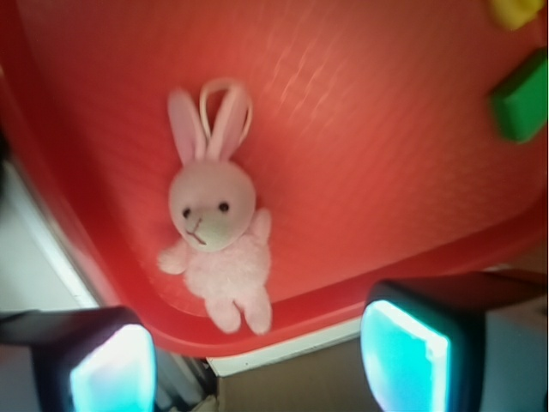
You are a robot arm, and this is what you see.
Is the spot at column 428, row 223 located more distant from the camera compared to the spot at column 154, row 54?
Options: No | Yes
Answer: Yes
Please compute the straight-line distance between the pink bunny at column 218, row 239 and the spot at column 220, row 190.
Options: 20 mm | 30 mm
Answer: 20 mm
Find the depth of the pink bunny at column 218, row 239.
Options: 114 mm | 72 mm | 179 mm
Answer: 114 mm
Would you say the spot at column 220, row 190 sits under 50 mm away from the camera?
Options: No | Yes
Answer: No
